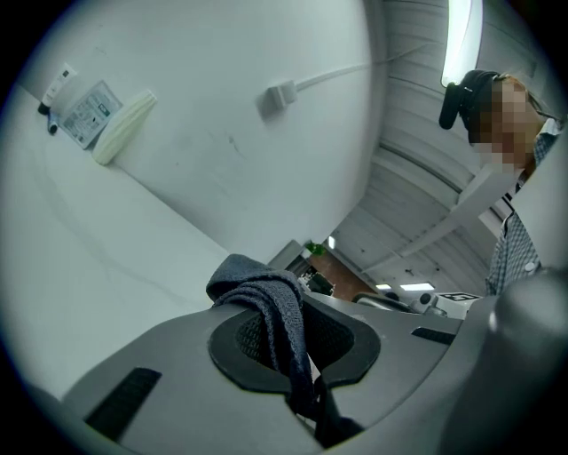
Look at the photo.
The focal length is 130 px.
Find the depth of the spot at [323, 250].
153.5cm

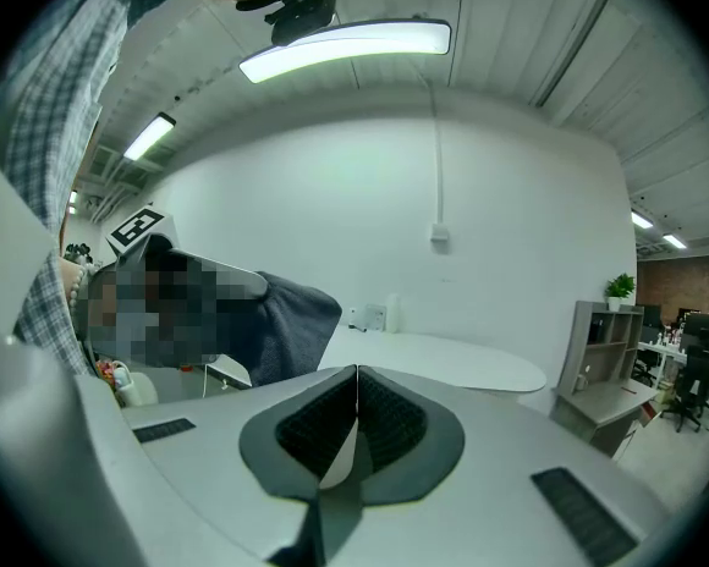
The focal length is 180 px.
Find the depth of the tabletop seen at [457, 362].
64.3cm

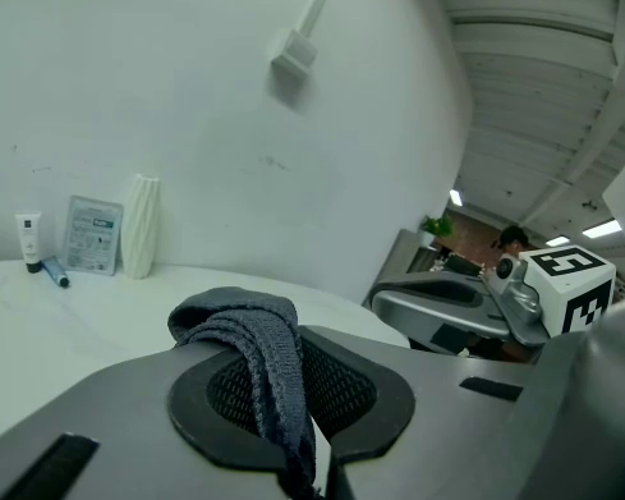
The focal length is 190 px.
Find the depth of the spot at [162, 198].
32.4cm

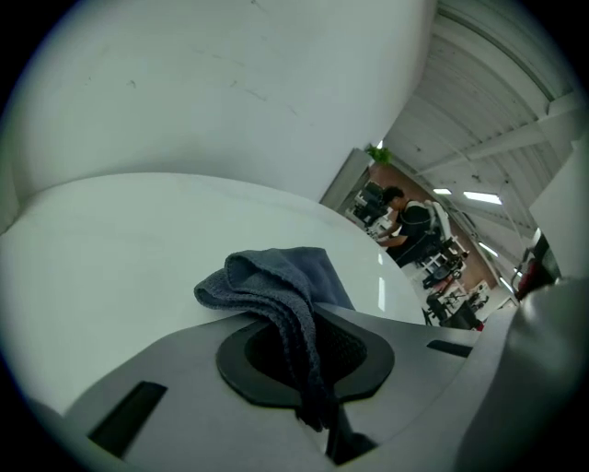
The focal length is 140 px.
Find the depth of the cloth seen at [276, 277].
9.7cm

